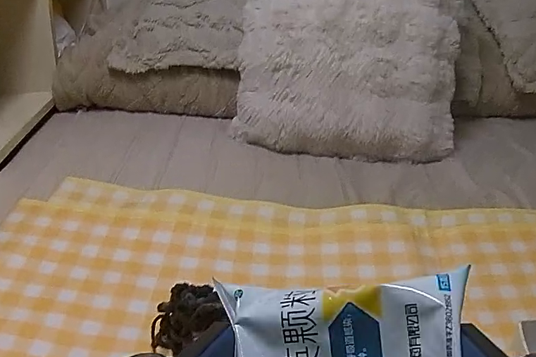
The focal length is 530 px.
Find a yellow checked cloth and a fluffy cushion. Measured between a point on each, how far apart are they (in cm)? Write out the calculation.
Yellow checked cloth: at (69, 283), depth ≈ 48.5 cm
Fluffy cushion: at (351, 29), depth ≈ 76.8 cm
Gap across the image ≈ 45.7 cm
Depth gap = 76.8 - 48.5 = 28.3 cm
Total distance = √(gap across the image² + depth gap²) = √(45.7² + 28.3²) = 53.8 cm
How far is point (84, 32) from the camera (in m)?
0.930
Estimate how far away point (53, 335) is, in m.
0.422
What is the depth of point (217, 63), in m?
0.853
